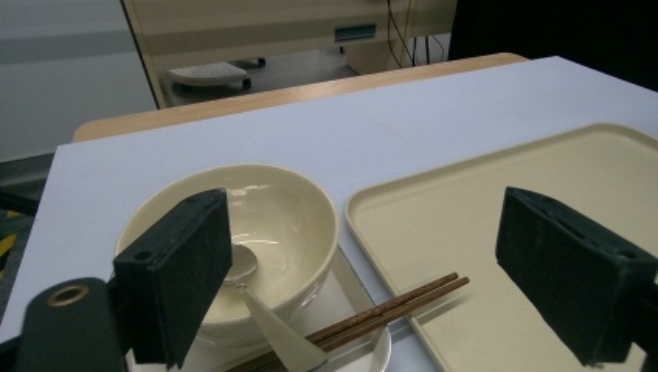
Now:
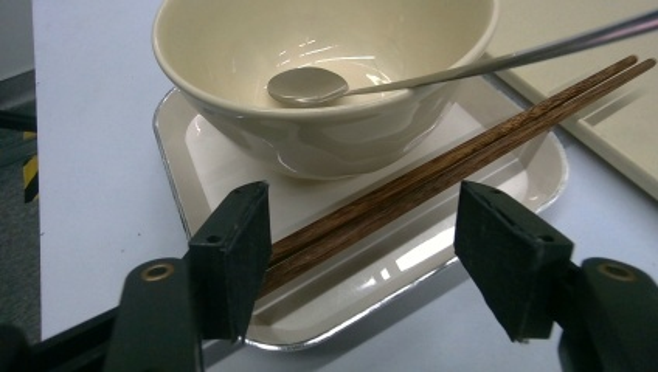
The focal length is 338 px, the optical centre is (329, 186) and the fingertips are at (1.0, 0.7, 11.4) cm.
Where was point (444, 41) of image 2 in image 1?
[320, 238]
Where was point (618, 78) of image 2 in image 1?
[441, 290]
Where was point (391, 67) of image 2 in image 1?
[290, 252]
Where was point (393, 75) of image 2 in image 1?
[290, 258]
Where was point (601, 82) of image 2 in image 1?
[429, 292]
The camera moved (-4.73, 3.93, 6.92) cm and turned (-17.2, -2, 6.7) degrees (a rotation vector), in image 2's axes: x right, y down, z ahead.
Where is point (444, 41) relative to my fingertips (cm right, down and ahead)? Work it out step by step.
Same point in image 1: (320, 238)
Lens distortion: small
Without the rotation = (320, 238) rotated by (17.2, 2, -6.7) degrees = (332, 136)
Disparity in x = 332 - 444 = -112 px
Pixels from centre = 332 - 329 = 3 px
Depth = (focal length × move right - pixels from centre × move ahead) / disparity = (338 × (-4.73) - 3 × 6.92) / (-112) = (-1598.74 - 20.76) / (-112) = -1619.5 / (-112) = 14.5 cm
Right of the camera = (x - centre x) × depth / focal length = (444 - 329) × 14.5 / 338 = 4.9 cm
Down from the camera = (y - centre y) × depth / focal length = (41 - 186) × 14.5 / 338 = -6.2 cm
From the fingertips = (right, down, depth) - fingertips = (4.9, -6.2, 14.5) - (1.0, 0.7, 11.4) = (3.9, -6.9, 3.1) cm
Between the fingers? no
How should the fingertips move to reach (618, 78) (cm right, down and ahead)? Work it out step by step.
Same point in image 1: (441, 290)
Lens distortion: small
Without the rotation = (441, 290) rotated by (17.2, 2, -6.7) degrees = (455, 172)
Disparity in x = 455 - 618 = -163 px
Pixels from centre = 455 - 329 = 126 px
Depth = (focal length × move right - pixels from centre × move ahead) / disparity = (338 × (-4.73) - 126 × 6.92) / (-163) = (-1598.74 - 871.92) / (-163) = -2470.66 / (-163) = 15.2 cm
Right of the camera = (x - centre x) × depth / focal length = (618 - 329) × 15.2 / 338 = 13.0 cm
Down from the camera = (y - centre y) × depth / focal length = (78 - 186) × 15.2 / 338 = -4.9 cm
From the fingertips = (right, down, depth) - fingertips = (13.0, -4.9, 15.2) - (1.0, 0.7, 11.4) = (12.0, -5.6, 3.8) cm
Between the fingers? no
